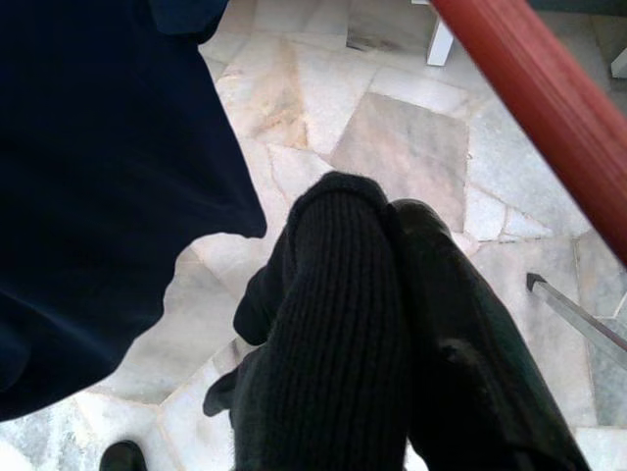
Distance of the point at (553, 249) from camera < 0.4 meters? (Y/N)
N

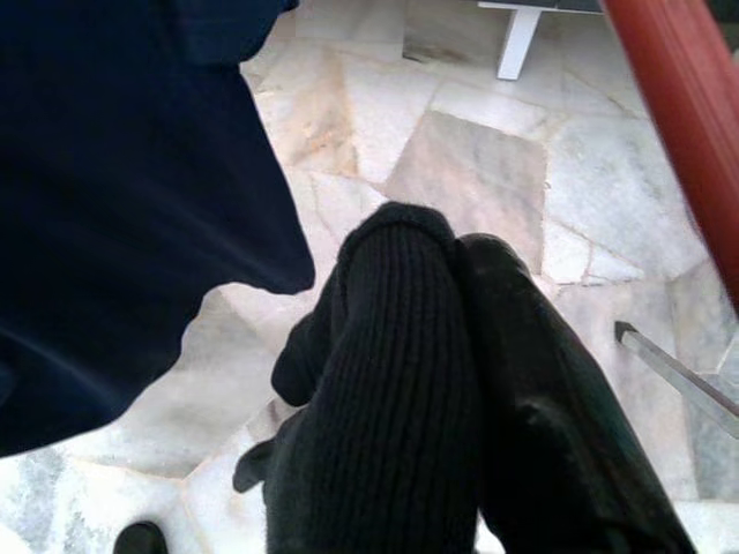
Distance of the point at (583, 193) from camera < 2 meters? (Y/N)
Y

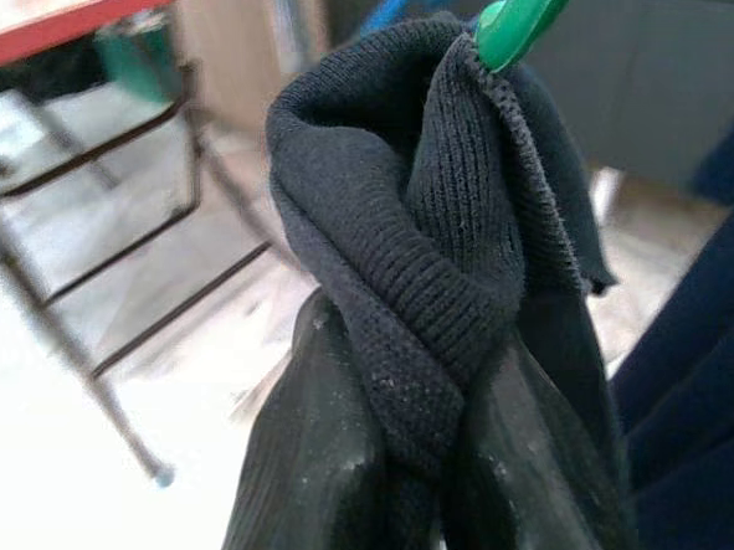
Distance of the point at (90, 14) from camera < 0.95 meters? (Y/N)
Y

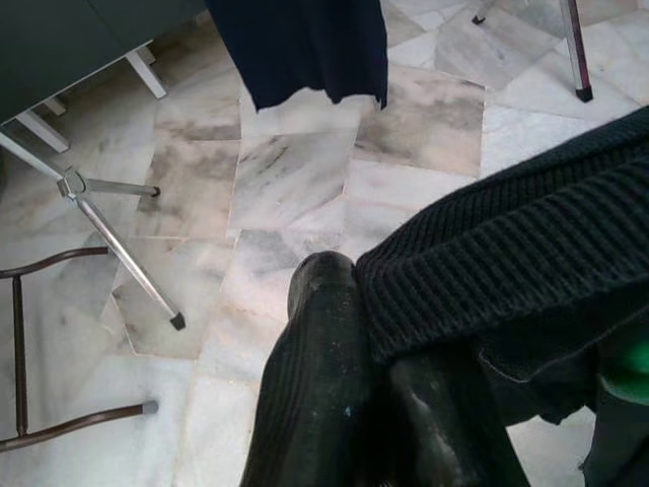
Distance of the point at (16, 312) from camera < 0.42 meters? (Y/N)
N

